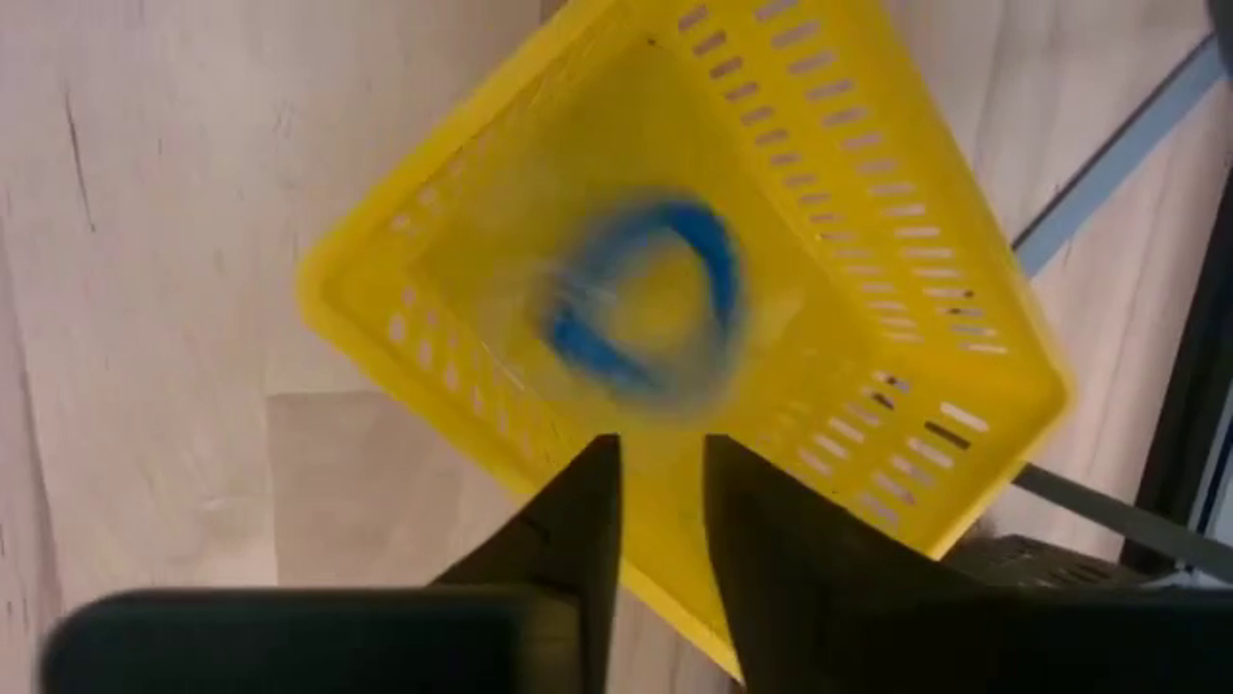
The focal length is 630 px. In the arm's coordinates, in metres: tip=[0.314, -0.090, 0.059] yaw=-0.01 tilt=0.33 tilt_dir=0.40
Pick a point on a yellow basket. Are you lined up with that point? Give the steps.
Yellow basket: pixel (846, 290)
Spot straight below the gripper: (575, 363)
Offset right in the image ≈ 0.084 m
Offset up in the image ≈ 0.018 m
Image right, in the arm's axes = (cos(yaw), sin(yaw)) = (cos(-0.01), sin(-0.01)) = (1.000, -0.010)
Image up, in the arm's axes = (-sin(yaw), cos(yaw)) = (0.010, 1.000)
Move = offset right × image right + offset up × image up = 0.084 × (1.000, -0.010) + 0.018 × (0.010, 1.000) = (0.084, 0.017) m
Goal = tip + move = (0.314, -0.090) + (0.084, 0.017) = (0.398, -0.073) m
Length of the move = √(0.084² + 0.017²) = 0.086 m
Lined up (within 0.02 m)? 0.086 ≥ 0.02, so no
